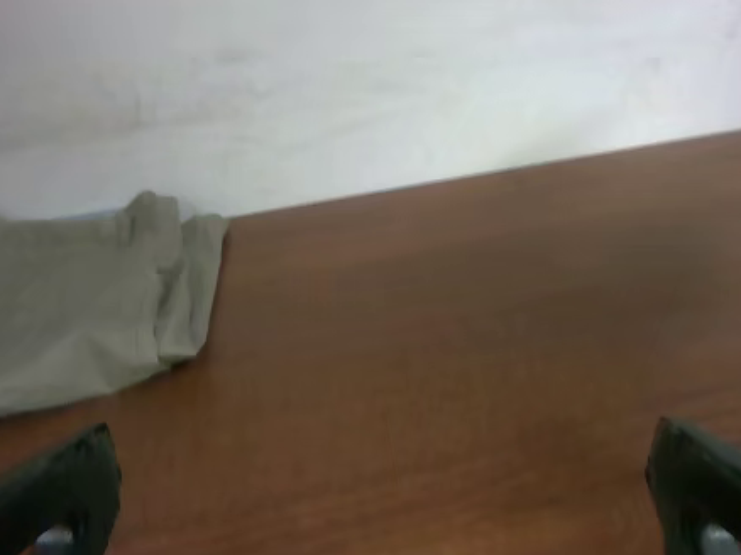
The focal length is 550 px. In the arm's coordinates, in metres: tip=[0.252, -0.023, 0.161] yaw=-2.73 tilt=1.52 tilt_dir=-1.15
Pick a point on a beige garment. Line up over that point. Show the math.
Beige garment: pixel (56, 307)
Where the gripper would land: below the picture
Gap right in the picture: about -0.280 m
Gap up in the picture: about 0.290 m
Picture right, in the arm's axes = (cos(yaw), sin(yaw)) = (cos(-2.73), sin(-2.73)) = (-0.916, -0.400)
Picture up, in the arm's axes = (-sin(yaw), cos(yaw)) = (0.400, -0.916)
Move = gap right * picture right + gap up * picture up = -0.280 * (-0.916, -0.400) + 0.290 * (0.400, -0.916) = (0.372, -0.154) m
New position = tip + move = (0.252, -0.023) + (0.372, -0.154) = (0.624, -0.177) m
Distance to move = sqrt(0.372^2 + (-0.154)^2) = 0.403 m
Lined up already (within 0.02 m)? 0.403 >= 0.02, so no
